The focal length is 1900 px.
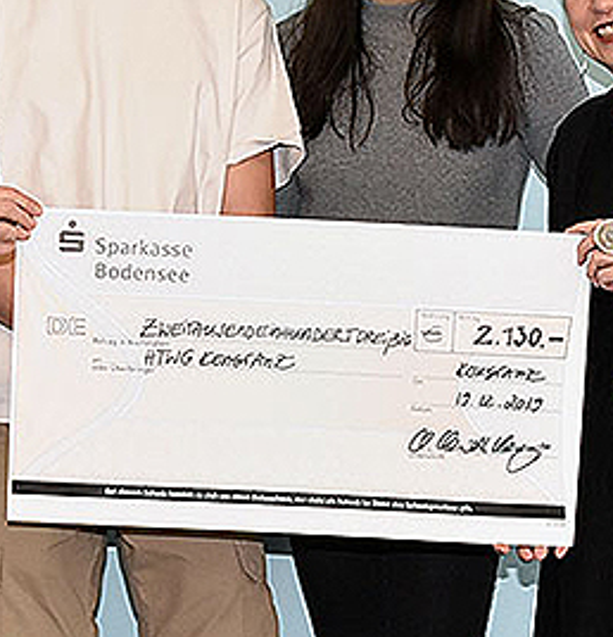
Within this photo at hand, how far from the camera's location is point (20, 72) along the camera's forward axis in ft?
8.04

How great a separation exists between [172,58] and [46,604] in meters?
0.74

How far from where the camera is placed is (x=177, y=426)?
2.41m

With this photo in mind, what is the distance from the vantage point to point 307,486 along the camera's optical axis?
241cm

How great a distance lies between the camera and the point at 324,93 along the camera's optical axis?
262 centimetres

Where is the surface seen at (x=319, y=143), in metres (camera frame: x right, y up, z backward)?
(0.02, 0.24, -2.64)

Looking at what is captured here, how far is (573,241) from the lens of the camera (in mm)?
2357

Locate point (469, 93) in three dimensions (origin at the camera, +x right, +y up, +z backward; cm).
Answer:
(22, 30, -259)

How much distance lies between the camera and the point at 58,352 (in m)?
2.39

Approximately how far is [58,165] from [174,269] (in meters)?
0.23

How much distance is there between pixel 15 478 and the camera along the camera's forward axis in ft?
7.83

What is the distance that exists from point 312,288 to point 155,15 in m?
0.42

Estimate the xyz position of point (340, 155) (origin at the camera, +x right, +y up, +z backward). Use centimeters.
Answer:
(5, 22, -262)

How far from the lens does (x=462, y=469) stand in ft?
7.90

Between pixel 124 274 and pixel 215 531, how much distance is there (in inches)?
13.9

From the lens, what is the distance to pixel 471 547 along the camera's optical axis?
2.61 meters

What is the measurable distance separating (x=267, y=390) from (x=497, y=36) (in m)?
0.60

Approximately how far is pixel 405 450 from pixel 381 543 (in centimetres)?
26
